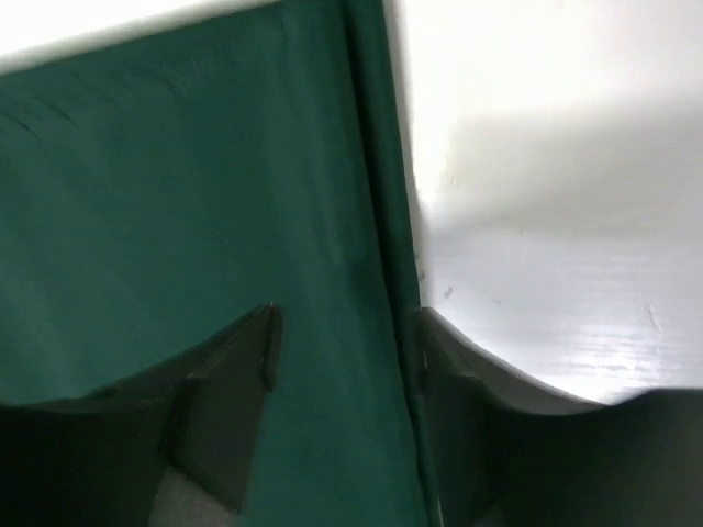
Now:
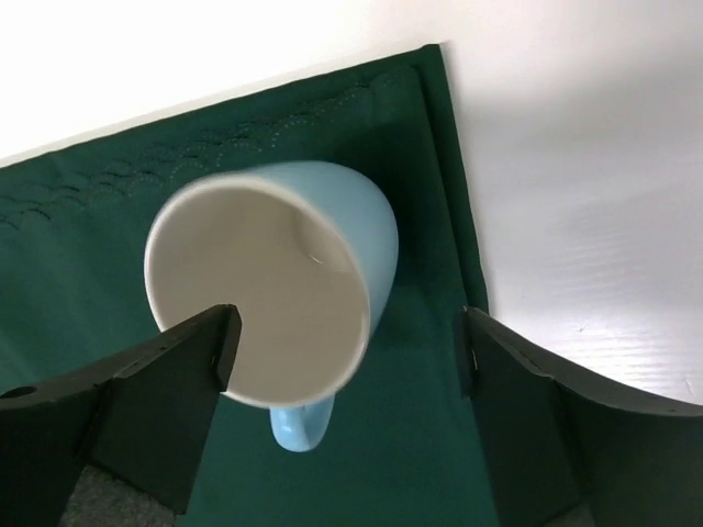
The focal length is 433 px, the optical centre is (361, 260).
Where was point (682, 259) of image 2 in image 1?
[659, 140]
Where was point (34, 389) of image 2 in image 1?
on the gripper
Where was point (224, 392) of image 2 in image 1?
on the gripper
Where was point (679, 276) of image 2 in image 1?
[653, 163]
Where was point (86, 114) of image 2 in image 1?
out of view
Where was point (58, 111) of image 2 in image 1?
out of view
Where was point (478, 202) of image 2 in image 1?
[403, 54]
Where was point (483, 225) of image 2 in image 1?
[409, 86]
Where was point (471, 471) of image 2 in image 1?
[381, 402]
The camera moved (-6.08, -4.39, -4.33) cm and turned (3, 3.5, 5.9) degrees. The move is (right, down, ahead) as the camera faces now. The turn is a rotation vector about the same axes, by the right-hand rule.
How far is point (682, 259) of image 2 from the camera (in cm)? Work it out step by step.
In image 1: (659, 140)
Lens distortion: small
Corrected for the turn = (659, 140) rotated by (-3, -3.5, -5.9) degrees = (606, 141)
Shift in y = 141 − 259 = -118 px
Pixels from centre = 141 − 260 = -119 px
Depth = (focal length × move down − pixels from centre × move ahead) ÷ shift = (433 × (-4.39) − (-119) × (-4.33)) ÷ (-118) = (-1900.87 − 515.27) ÷ (-118) = -2416.14 ÷ (-118) = 20.5 cm
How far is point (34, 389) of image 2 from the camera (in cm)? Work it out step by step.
In image 1: it moves with the camera, so can't triangulate
Estimated depth ≈ 7.9 cm
